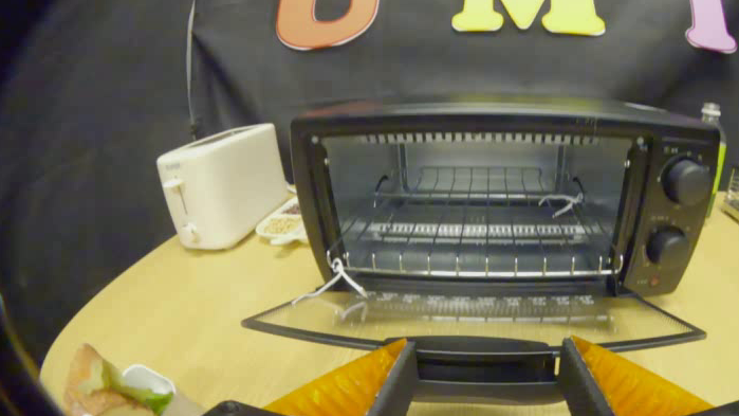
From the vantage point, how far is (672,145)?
0.173 metres

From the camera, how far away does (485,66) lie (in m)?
0.687

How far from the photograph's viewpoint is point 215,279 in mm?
428

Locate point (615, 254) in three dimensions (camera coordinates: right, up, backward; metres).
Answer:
(0.200, -0.045, -0.231)

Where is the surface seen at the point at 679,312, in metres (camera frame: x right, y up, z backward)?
(0.277, -0.116, -0.211)

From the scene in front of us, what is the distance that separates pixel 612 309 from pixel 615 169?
15.4 cm

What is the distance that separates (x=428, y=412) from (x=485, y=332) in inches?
3.99

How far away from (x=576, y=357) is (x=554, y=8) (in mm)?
834

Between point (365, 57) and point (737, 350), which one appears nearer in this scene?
point (737, 350)

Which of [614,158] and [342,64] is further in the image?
[342,64]

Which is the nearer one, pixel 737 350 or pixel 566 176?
pixel 737 350

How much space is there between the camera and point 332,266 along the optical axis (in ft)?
1.072

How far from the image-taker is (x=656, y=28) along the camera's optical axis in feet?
1.640

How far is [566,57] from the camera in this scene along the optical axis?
2.022 feet

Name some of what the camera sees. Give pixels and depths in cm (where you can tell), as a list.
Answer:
- black toaster oven (675, 208): 19.0 cm
- small dish (283, 225): 52.6 cm
- wire rack (478, 233)
- bottle (719, 169)
- food (113, 403)
- white pop-up toaster (220, 186): 47.0 cm

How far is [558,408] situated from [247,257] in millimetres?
431

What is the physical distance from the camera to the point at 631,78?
22.33 inches

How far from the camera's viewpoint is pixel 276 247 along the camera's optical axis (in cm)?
49.9
